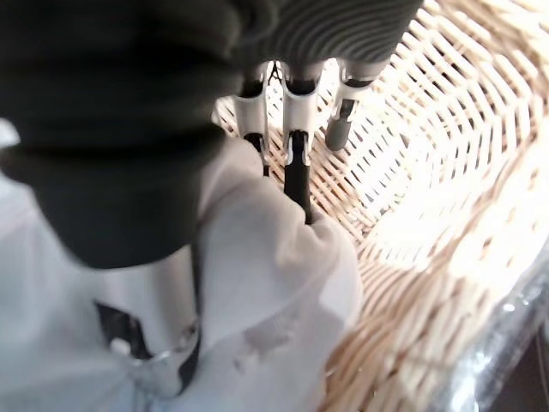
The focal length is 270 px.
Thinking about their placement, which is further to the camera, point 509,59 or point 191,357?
point 509,59

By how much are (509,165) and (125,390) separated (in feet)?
0.657

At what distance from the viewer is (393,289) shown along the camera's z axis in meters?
0.133

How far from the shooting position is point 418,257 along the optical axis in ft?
0.505

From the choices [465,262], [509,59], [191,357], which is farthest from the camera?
[509,59]

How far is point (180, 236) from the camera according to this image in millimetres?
73

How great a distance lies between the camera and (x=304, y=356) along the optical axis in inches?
3.55

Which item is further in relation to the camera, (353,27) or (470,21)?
(470,21)

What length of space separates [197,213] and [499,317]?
0.118 m

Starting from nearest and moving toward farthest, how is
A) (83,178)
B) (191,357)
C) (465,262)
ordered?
(83,178) → (191,357) → (465,262)

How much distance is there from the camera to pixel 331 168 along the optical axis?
197 mm

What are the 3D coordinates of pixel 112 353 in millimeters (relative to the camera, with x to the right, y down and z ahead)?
(-45, 41, 83)

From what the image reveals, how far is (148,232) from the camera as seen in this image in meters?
0.068

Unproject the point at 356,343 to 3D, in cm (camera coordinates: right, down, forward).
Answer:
(4.1, 5.4, 11.8)

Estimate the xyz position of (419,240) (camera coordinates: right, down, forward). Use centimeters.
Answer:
(9.6, 1.3, 16.4)

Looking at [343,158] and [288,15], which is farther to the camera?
[343,158]

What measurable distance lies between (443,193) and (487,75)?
8.4cm

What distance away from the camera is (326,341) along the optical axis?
9.3 cm

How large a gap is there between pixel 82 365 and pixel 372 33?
5.16 inches

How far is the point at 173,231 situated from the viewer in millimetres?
71

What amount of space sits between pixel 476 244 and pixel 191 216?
0.126m

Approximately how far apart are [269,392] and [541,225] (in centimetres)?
12.9

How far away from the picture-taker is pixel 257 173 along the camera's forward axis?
9.0cm
